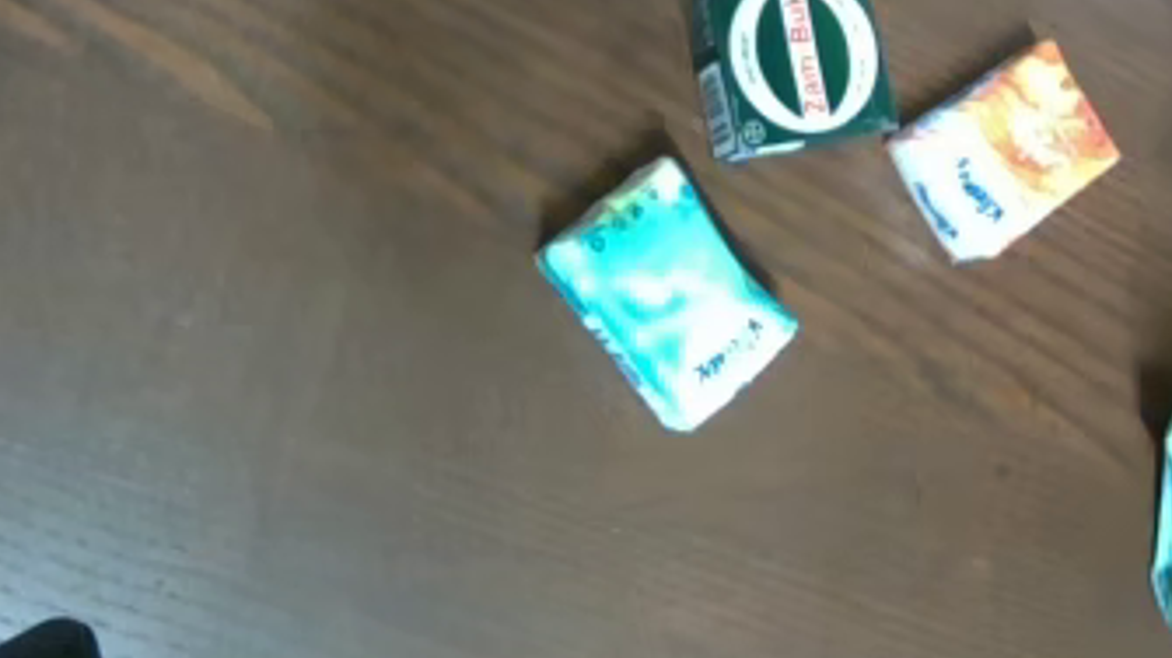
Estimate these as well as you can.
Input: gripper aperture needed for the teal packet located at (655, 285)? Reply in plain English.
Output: Looks like 5.0 centimetres.
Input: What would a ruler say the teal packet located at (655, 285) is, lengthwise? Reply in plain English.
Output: 7.6 centimetres end to end.
